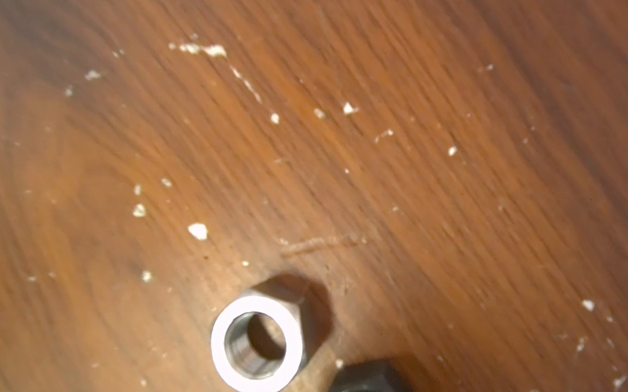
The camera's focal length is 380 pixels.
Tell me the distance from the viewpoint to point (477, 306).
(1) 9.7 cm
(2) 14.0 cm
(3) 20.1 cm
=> (1)
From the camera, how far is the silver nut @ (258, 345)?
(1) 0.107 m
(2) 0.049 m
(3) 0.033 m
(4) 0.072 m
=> (1)
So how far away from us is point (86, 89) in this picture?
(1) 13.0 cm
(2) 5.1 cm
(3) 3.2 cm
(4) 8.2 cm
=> (1)
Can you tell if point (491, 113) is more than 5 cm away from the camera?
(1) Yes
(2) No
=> (1)
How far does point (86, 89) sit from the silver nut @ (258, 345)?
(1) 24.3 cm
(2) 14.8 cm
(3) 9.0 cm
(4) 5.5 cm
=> (3)
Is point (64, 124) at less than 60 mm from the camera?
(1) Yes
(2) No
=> (2)
